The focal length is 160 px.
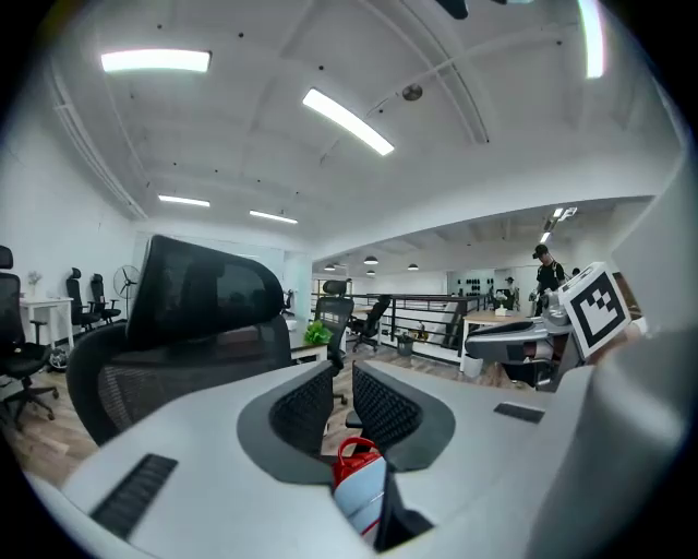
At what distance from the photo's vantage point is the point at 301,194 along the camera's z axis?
4.230 metres

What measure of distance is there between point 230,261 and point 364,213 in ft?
12.707

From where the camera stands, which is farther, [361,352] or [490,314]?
[361,352]

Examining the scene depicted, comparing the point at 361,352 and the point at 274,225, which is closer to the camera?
the point at 361,352

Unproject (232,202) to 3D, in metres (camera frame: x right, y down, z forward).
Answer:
(-3.394, -2.291, 4.023)

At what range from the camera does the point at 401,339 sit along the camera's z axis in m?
2.688

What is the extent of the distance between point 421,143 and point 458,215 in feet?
4.813

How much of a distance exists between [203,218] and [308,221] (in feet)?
10.992

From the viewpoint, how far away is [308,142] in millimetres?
2470

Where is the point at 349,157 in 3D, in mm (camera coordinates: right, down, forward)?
(34, -2468, 2875)

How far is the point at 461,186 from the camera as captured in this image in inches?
83.19

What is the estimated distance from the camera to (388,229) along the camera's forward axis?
325.9 cm

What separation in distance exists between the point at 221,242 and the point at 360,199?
3949 millimetres

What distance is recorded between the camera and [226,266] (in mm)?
317

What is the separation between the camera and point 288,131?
7.155ft

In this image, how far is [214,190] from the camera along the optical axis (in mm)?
3335

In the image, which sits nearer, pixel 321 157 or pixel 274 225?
pixel 321 157

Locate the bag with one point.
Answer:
[361, 487]
